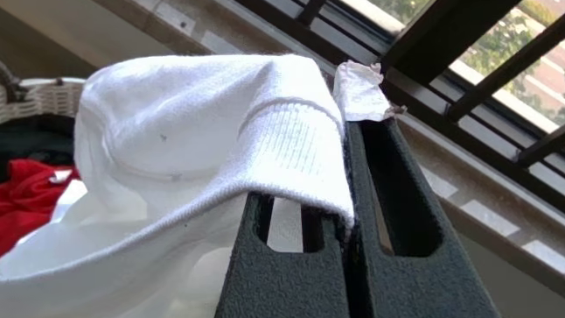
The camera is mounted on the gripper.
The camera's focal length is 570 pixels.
I'd like the distance from the camera to the spot at pixel (x=547, y=243). In mm, please.
881
I'd like the distance from the camera to the spot at pixel (x=59, y=41). In mm, please.
974
I'd like the distance from the camera to the spot at pixel (x=419, y=85). In mm, please.
851
